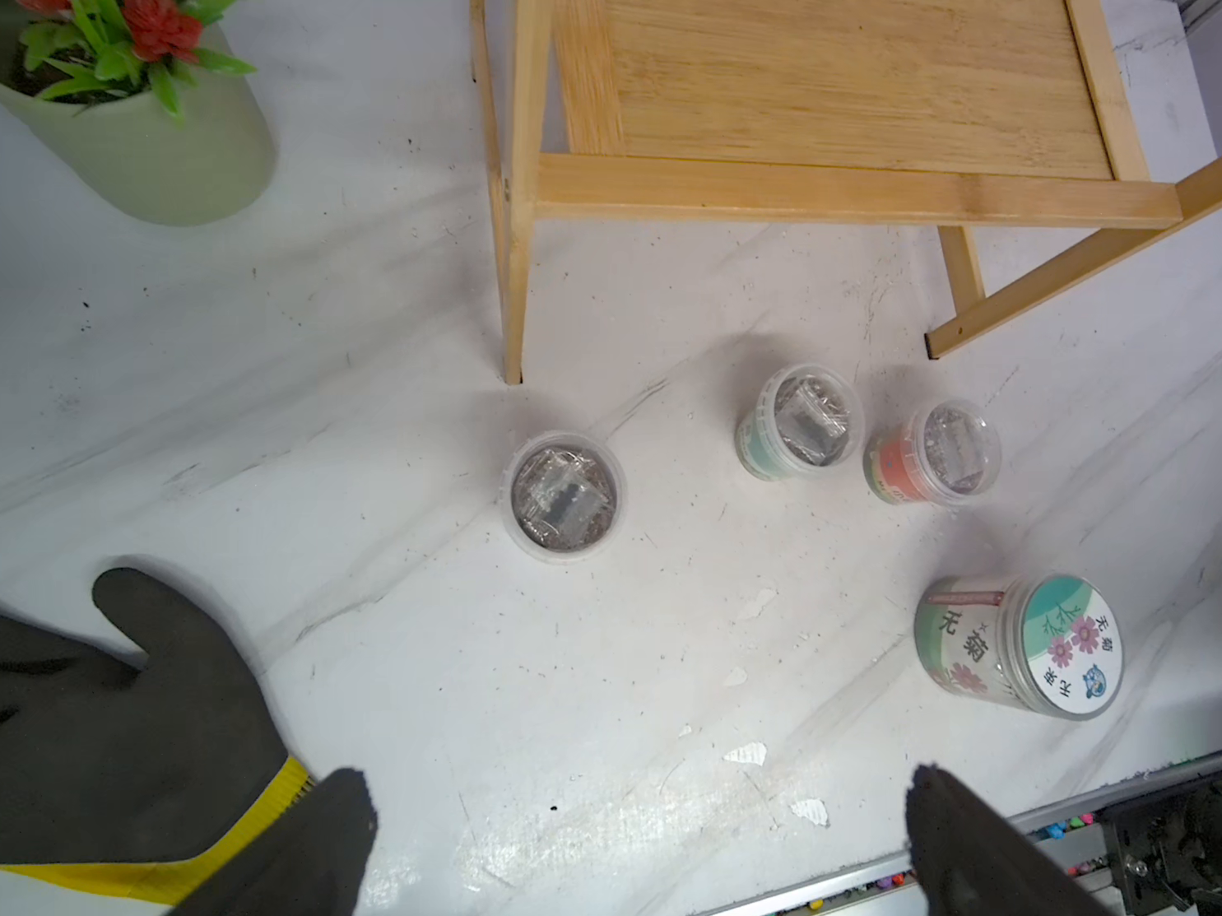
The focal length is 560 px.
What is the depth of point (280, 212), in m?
0.347
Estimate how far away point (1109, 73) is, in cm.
29.3
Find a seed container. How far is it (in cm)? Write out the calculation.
Pixel: (1020, 644)
Edges: (1005, 705), (1033, 577)
Apparent size = sqrt((1033 - 1005)^2 + (705 - 577)^2) = 131 px
Physical size: about 7.8 cm
Depth = focal length * physical size / apparent size = 560 * 7.8 / 131 = 33.3 cm
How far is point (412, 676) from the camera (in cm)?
32.5
